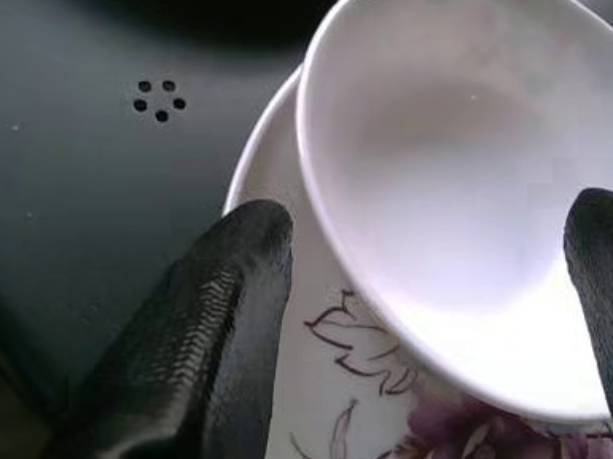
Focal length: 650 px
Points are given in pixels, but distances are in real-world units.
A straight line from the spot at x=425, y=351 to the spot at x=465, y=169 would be 3.4 inches long.
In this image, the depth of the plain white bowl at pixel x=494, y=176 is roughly 8.3 inches.
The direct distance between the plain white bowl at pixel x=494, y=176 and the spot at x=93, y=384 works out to 6.7 inches.
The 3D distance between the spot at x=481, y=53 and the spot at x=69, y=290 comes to 5.5 inches.
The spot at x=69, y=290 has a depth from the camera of 6.8 inches.
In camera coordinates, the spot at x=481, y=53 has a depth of 7.8 inches.
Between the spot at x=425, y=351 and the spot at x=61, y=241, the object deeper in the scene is the spot at x=61, y=241.
